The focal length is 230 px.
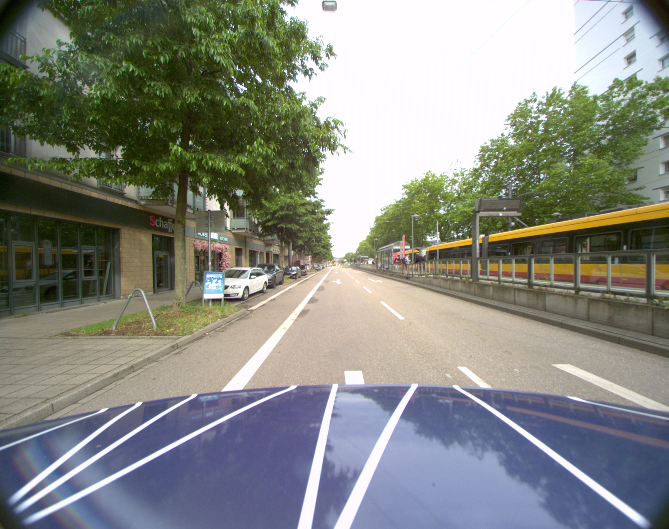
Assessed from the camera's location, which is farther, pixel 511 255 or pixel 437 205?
pixel 437 205

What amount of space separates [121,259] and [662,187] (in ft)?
153

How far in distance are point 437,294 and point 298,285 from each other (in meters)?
11.3

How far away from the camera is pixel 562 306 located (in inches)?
216

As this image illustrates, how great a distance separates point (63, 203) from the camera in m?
7.58

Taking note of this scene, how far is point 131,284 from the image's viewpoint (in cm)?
1028

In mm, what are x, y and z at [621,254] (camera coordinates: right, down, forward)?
(11085, -492, 9130)

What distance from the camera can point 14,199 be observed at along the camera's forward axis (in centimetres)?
644

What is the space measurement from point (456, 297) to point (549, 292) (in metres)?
3.77

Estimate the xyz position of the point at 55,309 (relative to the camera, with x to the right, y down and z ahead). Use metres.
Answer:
(-9.36, 1.41, 7.85)

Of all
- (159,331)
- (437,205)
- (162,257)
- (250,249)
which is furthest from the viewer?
(437,205)

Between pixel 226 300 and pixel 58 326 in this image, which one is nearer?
pixel 58 326

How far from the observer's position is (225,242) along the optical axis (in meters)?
18.8

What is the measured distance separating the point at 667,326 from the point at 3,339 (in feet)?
41.7

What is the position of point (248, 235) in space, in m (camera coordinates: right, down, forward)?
(-7.96, -2.91, 21.55)

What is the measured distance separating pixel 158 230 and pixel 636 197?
41.1m

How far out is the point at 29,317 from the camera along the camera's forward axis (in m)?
6.88

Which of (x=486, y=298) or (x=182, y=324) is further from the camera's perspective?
(x=486, y=298)

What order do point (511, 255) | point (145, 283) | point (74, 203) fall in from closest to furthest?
point (74, 203) → point (145, 283) → point (511, 255)

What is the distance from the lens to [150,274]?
1129 cm

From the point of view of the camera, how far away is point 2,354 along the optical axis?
434 centimetres

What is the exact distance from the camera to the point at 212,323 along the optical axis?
652 cm

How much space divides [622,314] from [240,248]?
74.6 ft
